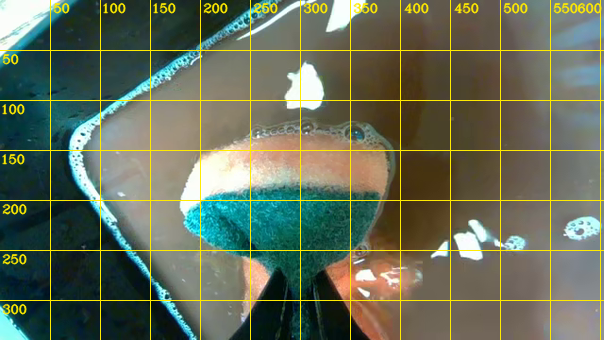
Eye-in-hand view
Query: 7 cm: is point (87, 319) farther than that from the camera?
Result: Yes.
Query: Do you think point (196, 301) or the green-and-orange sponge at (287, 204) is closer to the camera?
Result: green-and-orange sponge at (287, 204)
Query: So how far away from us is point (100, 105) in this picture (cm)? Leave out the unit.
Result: 9.2
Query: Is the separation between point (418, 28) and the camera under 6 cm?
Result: No.
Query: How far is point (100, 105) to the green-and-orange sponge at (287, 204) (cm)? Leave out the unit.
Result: 6.5
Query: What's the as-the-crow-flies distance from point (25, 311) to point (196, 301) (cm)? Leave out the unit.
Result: 5.0
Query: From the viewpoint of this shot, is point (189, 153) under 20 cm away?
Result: Yes.
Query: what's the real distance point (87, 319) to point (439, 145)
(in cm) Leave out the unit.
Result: 11.8
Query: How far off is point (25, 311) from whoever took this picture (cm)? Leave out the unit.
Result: 8.5
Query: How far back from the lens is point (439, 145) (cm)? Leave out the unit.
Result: 8.1
